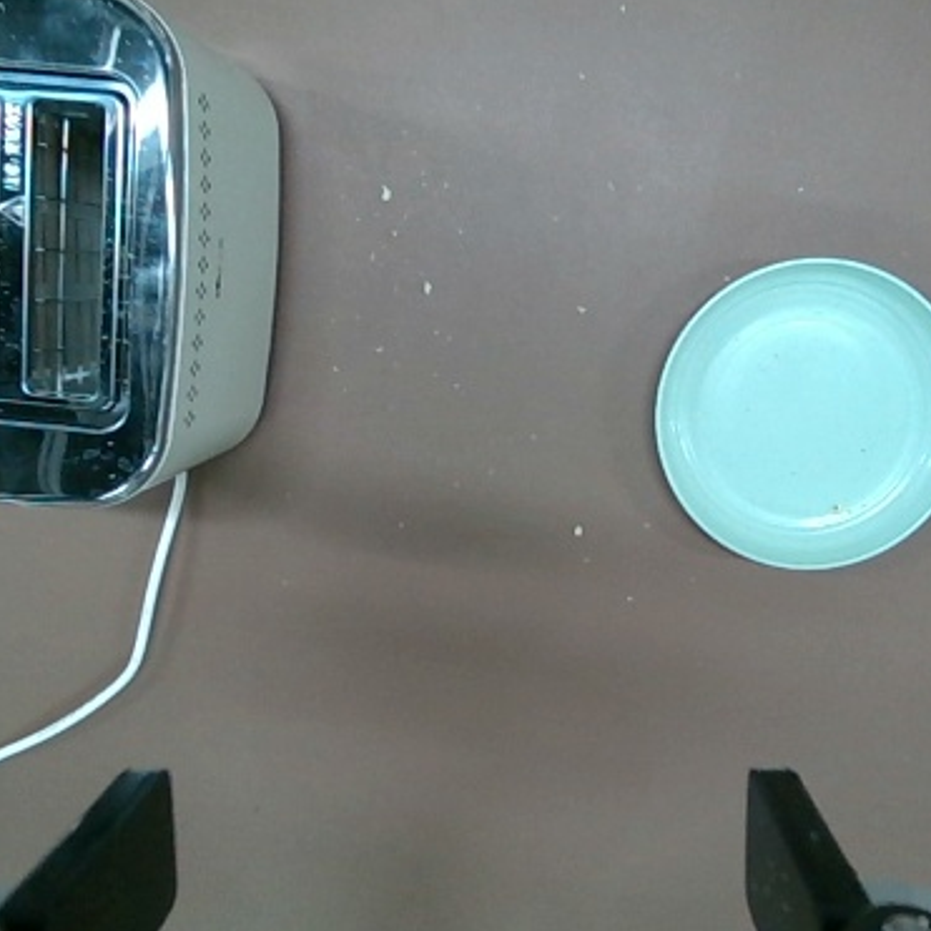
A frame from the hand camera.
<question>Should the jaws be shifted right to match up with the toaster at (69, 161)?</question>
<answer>No</answer>
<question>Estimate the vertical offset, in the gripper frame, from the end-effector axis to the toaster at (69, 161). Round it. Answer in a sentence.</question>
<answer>Viewed through the wrist-mounted camera, the toaster at (69, 161) is displaced vertically from the gripper's boresight by 16 cm up.</answer>
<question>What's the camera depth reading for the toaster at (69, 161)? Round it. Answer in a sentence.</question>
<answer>The depth of the toaster at (69, 161) is 46 cm.</answer>
